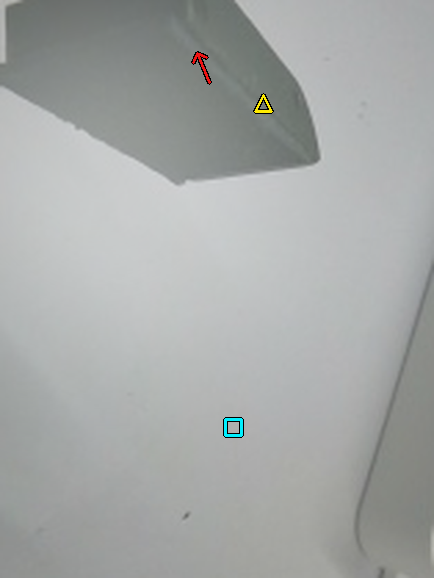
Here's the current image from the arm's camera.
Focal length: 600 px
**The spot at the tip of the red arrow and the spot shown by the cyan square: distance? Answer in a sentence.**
It comes to 0.122 m.

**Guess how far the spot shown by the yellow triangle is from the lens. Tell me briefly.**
Roughly 0.084 m.

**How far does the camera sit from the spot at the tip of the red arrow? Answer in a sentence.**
That's 0.072 m.

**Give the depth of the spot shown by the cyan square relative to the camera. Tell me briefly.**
Maybe 0.174 m.

